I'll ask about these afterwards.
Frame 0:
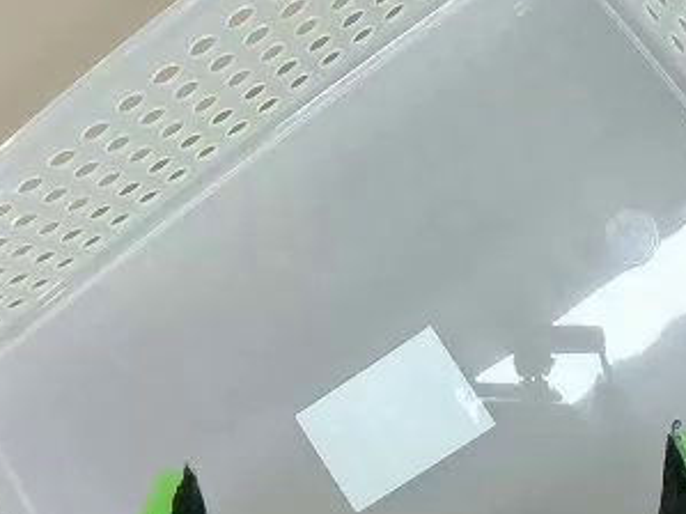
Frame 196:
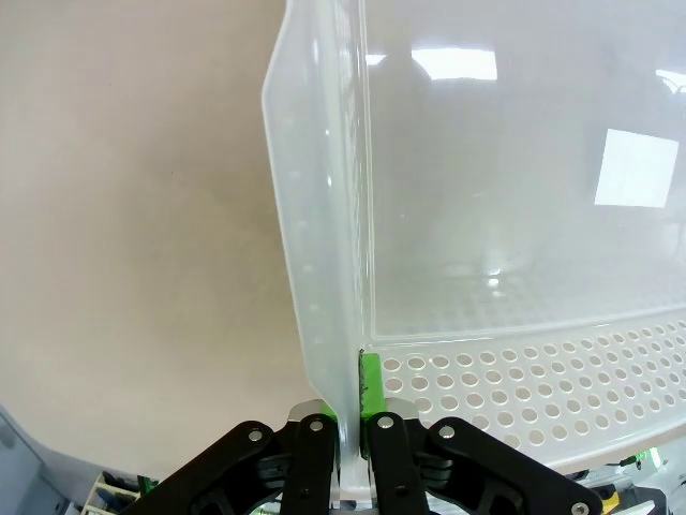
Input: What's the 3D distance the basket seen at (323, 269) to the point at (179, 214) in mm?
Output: 119mm
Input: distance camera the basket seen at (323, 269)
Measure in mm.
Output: 85mm
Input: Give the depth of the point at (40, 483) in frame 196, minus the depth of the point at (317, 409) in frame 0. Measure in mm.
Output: 2356mm
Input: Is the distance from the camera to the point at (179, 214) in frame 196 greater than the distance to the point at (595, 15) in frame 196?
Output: yep
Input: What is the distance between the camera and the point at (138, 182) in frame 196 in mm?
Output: 167mm
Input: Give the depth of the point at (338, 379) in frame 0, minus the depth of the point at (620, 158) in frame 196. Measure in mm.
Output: 106mm
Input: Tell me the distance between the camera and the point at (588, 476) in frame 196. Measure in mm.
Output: 567mm
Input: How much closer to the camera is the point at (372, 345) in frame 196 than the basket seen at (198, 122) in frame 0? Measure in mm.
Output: 38mm
